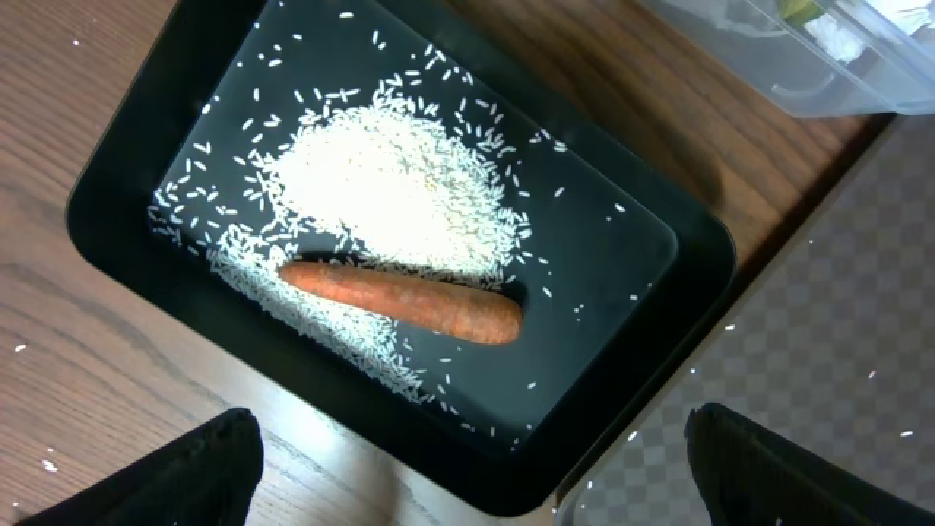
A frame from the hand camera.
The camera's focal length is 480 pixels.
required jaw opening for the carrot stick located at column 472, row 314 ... 0.9 inches.
